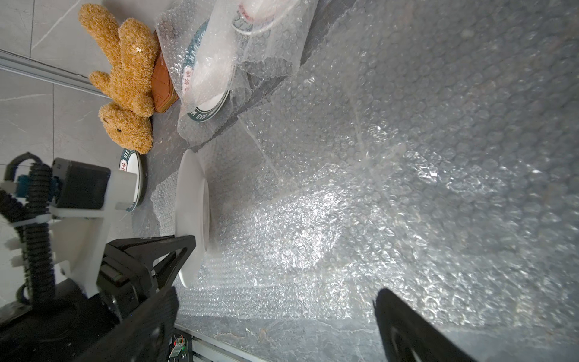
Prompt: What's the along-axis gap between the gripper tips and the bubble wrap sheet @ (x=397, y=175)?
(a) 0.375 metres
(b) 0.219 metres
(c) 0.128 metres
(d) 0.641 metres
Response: c

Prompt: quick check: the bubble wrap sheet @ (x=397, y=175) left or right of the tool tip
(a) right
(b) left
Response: a

